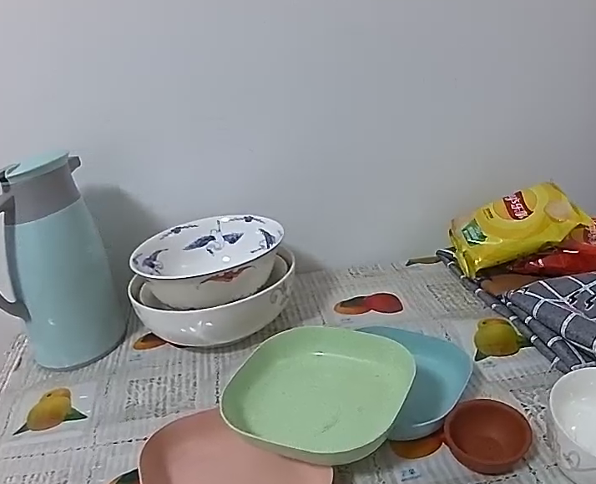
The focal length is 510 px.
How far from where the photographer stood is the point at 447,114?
70.2 centimetres

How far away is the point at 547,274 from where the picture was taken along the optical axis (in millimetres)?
641

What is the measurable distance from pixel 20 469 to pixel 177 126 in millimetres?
439

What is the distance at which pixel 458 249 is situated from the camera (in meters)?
0.657

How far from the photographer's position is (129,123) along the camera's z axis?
0.631 m

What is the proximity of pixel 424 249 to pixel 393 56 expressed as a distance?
0.965 ft

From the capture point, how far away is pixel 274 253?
1.840 feet

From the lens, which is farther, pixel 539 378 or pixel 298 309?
pixel 298 309

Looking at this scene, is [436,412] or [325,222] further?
[325,222]

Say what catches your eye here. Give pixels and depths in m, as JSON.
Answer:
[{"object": "green plate", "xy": [317, 394], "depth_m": 0.412}, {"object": "blue plate", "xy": [431, 370], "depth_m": 0.472}, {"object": "pink plate", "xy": [233, 483], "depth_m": 0.363}, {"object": "light blue thermos jug", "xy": [52, 265], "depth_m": 0.523}]

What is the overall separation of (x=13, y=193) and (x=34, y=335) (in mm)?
168

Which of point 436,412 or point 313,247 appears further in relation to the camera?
point 313,247

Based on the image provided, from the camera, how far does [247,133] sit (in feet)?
2.182

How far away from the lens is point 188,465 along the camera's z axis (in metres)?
0.385

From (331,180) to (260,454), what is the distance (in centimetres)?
41.4

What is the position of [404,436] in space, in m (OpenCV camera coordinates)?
(0.085, 0.156, 0.385)

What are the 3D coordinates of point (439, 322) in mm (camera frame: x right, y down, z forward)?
(159, 89, 558)

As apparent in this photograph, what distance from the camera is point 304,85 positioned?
25.89 inches
